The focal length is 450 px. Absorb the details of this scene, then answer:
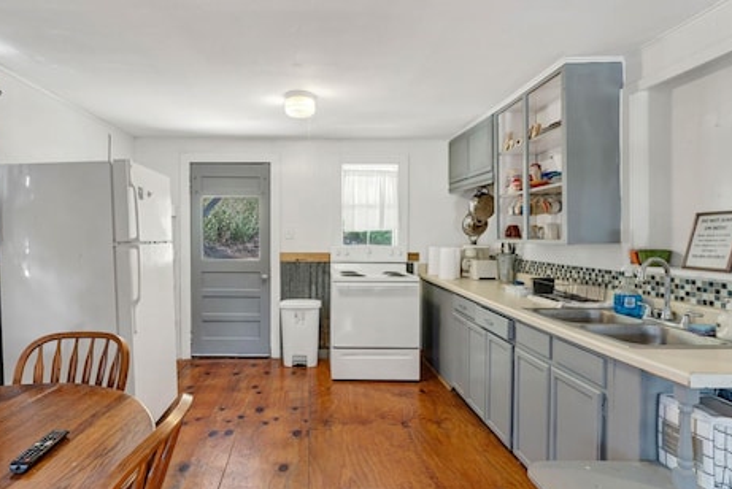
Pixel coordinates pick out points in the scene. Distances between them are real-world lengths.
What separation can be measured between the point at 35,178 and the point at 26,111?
70cm

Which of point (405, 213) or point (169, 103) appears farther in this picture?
point (405, 213)

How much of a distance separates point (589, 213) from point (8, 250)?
10.9ft

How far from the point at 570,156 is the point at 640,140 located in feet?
1.08

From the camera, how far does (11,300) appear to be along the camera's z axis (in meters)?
2.32

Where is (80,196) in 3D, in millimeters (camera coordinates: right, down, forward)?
(-1617, -274, 2355)

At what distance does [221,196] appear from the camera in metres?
4.49

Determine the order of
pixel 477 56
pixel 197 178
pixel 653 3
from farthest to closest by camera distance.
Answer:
pixel 197 178 → pixel 477 56 → pixel 653 3

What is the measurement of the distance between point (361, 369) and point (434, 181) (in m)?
2.09

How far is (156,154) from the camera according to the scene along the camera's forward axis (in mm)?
4390

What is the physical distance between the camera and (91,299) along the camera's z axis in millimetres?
2388

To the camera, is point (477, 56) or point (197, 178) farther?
point (197, 178)

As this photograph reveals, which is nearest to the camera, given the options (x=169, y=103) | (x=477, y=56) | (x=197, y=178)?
(x=477, y=56)

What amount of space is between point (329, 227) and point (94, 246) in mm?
2562

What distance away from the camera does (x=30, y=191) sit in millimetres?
2311

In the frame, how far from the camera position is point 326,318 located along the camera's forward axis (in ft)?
15.4

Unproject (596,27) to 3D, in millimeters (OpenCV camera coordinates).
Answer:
(1092, -1047, 2343)

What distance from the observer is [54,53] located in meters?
2.29

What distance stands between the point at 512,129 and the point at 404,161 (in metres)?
1.41

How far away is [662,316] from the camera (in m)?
2.31

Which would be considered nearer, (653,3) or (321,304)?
(653,3)

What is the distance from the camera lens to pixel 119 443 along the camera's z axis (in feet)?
3.74

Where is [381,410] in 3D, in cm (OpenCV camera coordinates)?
(10, 121, 329)
